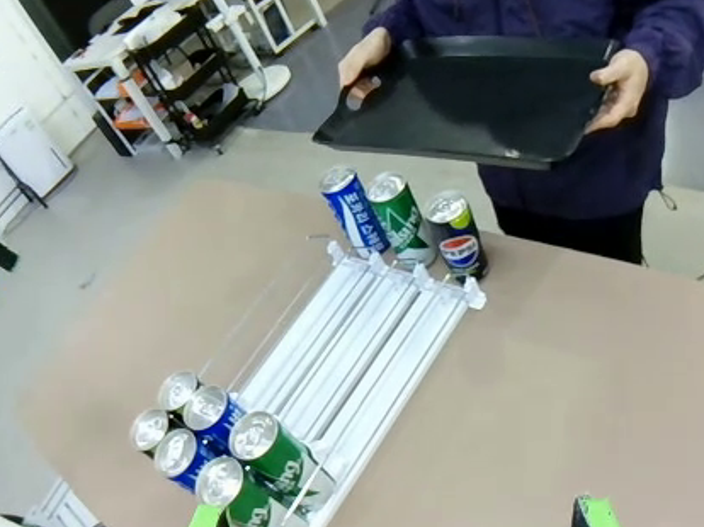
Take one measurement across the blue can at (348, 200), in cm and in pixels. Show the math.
Physical size ≈ 13.0 cm
Edge pixels: (331, 169), (377, 253)
Size in the image = √((377 − 331)² + (253 − 169)²) = 96 px
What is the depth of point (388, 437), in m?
0.67
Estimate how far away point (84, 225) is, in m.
3.00
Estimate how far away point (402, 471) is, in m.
0.64
